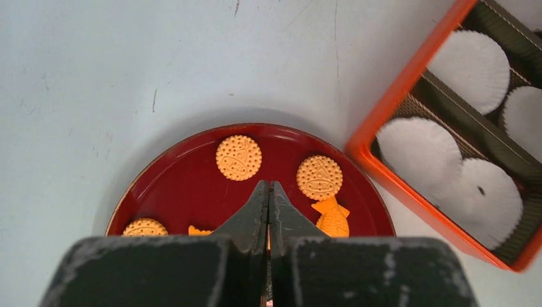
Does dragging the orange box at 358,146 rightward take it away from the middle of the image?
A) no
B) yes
B
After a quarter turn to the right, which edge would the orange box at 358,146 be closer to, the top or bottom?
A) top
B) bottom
B
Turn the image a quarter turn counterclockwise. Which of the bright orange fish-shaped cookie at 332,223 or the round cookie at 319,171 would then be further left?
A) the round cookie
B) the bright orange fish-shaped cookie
A
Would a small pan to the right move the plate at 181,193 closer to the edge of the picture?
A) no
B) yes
B
